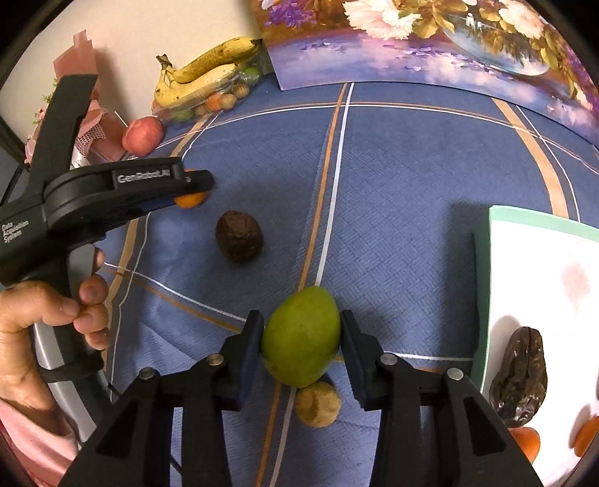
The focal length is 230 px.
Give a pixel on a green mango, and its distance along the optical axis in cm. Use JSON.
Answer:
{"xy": [301, 337], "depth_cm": 9.6}

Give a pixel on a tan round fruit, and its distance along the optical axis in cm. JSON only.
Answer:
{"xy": [318, 408], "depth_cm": 9.4}

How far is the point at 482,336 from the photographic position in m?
0.081

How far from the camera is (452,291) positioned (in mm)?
111

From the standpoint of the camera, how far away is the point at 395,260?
12.9 cm

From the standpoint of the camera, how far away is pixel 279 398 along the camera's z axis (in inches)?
4.63

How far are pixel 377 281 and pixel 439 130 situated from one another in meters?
0.150

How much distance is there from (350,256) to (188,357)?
0.136 meters

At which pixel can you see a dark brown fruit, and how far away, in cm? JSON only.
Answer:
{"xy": [238, 235], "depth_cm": 14.2}

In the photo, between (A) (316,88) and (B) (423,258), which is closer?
(B) (423,258)

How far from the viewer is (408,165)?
14.8cm

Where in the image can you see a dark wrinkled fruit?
[518,378]

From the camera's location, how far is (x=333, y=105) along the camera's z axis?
0.668 ft

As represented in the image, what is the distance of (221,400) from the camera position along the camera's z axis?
6.2cm

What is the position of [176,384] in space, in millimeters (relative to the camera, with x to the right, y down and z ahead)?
(-44, 46, 65)

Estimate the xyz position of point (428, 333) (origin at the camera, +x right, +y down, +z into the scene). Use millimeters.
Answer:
(72, 42, 108)

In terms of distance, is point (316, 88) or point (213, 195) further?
point (316, 88)

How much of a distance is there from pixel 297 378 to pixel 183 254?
0.146 metres

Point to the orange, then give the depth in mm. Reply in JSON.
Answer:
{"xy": [189, 200], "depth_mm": 181}

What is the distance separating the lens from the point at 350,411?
104mm

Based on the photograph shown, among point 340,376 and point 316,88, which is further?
point 316,88

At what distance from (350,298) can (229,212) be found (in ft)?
0.322
